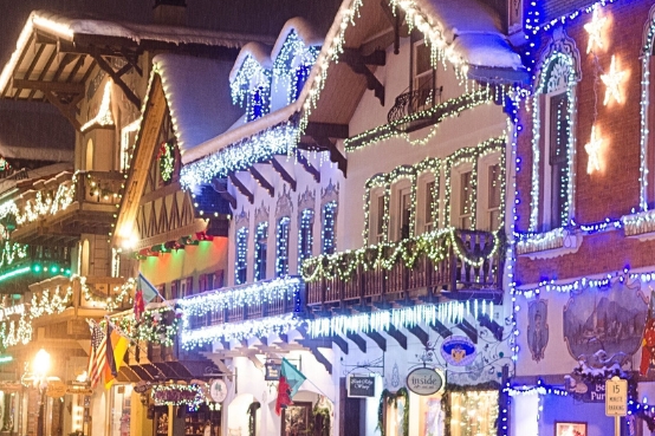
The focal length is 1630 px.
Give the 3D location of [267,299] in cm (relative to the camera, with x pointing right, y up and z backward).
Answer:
(-133, -182, -3633)

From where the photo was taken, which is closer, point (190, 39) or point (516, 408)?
point (516, 408)

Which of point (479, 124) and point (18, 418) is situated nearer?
point (479, 124)

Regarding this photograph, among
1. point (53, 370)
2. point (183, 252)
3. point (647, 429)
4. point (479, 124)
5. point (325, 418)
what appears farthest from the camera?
point (53, 370)

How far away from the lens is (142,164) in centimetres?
4794

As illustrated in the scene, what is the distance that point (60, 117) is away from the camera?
2738 inches

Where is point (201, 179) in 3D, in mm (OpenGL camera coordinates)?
(-3222, 998, -41637)

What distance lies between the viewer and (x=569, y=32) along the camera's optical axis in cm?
2649

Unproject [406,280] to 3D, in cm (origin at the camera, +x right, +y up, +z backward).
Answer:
(141, -112, -2934)

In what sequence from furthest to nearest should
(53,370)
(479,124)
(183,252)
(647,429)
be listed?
(53,370) → (183,252) → (479,124) → (647,429)

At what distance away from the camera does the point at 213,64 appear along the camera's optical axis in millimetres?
47038

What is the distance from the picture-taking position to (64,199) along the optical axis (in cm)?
5270

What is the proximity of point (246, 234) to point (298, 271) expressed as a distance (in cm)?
447

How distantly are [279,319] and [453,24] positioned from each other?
9.64 m

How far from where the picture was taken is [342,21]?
33.3 m

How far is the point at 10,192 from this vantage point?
61.9 m

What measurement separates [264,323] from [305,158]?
382 centimetres

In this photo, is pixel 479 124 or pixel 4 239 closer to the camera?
pixel 479 124

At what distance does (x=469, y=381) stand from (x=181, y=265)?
18015 millimetres

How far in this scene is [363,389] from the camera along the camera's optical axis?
32.5 meters

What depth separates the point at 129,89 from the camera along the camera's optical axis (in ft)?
168

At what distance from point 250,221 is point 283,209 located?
2292 mm

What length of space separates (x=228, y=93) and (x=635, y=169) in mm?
22393
